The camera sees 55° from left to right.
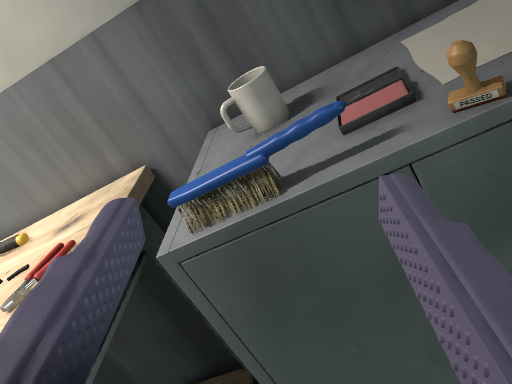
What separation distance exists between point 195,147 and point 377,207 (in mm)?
584

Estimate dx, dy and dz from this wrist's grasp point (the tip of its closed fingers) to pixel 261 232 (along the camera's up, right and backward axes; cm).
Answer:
(-5.0, 0.7, -50.5)

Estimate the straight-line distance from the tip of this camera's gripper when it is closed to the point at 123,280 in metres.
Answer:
0.051

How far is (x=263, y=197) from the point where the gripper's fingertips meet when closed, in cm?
49.8

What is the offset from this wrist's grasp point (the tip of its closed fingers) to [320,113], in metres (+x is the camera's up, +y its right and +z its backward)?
(0.104, 0.080, -0.446)

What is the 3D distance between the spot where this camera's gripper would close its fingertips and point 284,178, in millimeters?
530

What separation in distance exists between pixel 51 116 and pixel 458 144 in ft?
2.927

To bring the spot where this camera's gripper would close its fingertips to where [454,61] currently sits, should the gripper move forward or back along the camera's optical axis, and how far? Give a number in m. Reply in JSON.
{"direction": "forward", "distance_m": 0.385}

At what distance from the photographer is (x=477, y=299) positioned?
0.098m

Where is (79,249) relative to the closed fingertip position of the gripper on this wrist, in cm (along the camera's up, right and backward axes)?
(-1.0, -4.9, 3.4)

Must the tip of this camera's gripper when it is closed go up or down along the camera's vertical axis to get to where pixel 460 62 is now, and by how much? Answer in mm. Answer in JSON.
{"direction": "up", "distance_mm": 150}

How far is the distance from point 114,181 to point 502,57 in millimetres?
867

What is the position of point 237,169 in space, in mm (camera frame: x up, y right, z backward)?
(30, -25, -656)

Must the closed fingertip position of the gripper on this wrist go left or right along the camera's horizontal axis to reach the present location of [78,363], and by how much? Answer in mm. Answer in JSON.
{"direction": "left", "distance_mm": 40}

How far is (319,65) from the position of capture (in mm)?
1004

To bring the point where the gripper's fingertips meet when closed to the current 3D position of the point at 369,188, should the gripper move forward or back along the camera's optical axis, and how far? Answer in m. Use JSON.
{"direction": "forward", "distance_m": 0.455}

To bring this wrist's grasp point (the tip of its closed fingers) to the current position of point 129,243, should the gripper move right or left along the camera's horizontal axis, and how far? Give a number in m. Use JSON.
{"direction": "left", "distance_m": 0.040}

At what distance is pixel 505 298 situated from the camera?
98 mm

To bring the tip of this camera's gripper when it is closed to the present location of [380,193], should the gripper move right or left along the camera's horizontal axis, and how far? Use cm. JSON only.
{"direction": "right", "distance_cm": 4.0}

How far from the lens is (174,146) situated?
1.128m
